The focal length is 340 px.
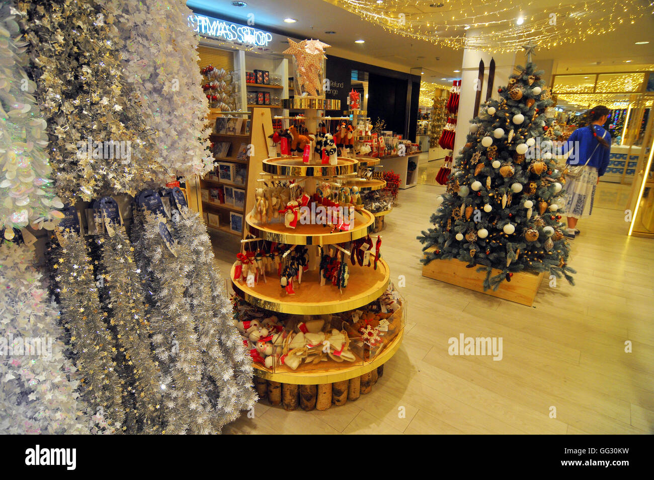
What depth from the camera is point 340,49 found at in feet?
26.2

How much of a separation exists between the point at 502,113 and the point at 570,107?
39.2ft

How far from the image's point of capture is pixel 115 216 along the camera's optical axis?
4.69 feet

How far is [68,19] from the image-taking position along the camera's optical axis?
1.20 meters

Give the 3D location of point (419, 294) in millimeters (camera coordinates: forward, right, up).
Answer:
(3672, 1009, -600)

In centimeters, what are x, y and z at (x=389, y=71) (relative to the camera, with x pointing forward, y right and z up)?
(1012, 187, 508)

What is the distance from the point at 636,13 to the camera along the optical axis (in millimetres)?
4367

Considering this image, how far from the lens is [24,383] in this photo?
1.20 metres

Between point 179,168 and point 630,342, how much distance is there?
3818 mm

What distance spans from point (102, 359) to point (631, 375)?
3.47 metres

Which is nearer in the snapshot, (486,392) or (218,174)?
(486,392)

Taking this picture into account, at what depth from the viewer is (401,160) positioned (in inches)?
337

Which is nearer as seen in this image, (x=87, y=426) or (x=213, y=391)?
(x=87, y=426)

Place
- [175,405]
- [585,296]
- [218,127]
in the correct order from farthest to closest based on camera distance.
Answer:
[218,127] > [585,296] > [175,405]

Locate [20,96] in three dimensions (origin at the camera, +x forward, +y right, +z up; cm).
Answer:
(109, -100, 46)

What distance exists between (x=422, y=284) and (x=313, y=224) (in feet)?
6.74

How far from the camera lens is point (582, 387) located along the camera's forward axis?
2.39 meters

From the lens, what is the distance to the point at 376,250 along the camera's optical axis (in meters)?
2.54

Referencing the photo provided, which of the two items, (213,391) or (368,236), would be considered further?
(368,236)

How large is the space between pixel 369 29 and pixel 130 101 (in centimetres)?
570

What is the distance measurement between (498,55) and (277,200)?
4738 millimetres

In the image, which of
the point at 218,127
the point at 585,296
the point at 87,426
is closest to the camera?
the point at 87,426

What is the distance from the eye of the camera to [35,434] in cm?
122
